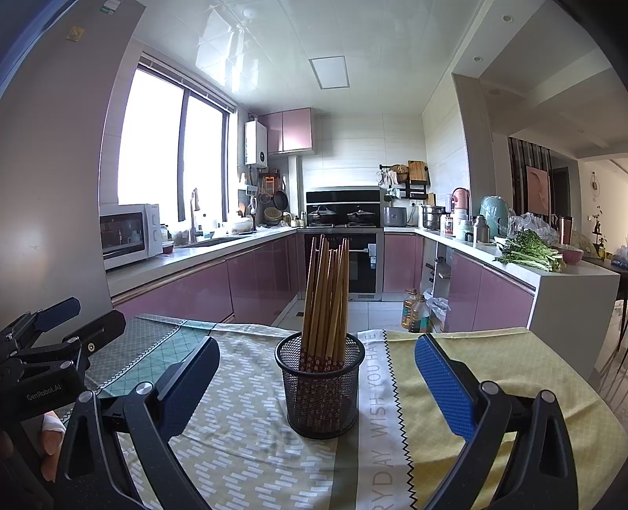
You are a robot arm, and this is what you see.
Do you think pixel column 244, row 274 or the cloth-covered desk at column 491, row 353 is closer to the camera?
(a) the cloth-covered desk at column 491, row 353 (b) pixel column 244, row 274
a
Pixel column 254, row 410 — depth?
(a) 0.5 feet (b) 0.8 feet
b
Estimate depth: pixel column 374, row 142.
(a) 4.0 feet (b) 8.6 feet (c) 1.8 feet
b
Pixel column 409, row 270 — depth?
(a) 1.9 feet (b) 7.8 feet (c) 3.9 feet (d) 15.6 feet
b
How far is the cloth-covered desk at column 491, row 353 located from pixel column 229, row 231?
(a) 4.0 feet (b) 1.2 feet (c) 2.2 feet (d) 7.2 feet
d
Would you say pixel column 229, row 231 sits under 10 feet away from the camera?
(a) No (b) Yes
b
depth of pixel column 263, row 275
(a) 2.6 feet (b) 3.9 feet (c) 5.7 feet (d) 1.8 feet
c
